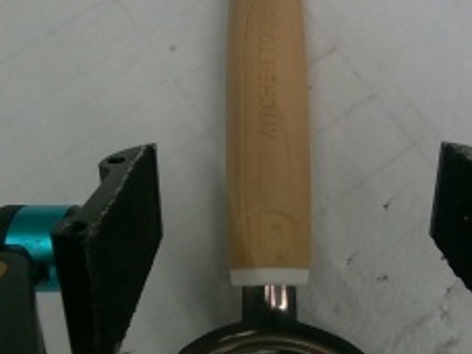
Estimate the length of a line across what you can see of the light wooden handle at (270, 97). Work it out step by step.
Physical size ≈ 2.1 cm
Edges: (228, 97), (307, 97)
Size in pixels = 307 - 228 = 79 px
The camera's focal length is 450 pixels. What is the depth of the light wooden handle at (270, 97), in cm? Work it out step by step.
Distance from the camera = focal length * physical size / size in pixels = 450 * 2.1 / 79 = 12.0 cm
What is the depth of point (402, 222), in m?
0.129
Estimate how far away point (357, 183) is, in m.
0.132
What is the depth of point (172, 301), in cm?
12.5
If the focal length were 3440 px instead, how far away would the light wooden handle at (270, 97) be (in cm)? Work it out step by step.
Distance from the camera = focal length * physical size / size in pixels = 3440 * 2.1 / 79 = 91.4 cm
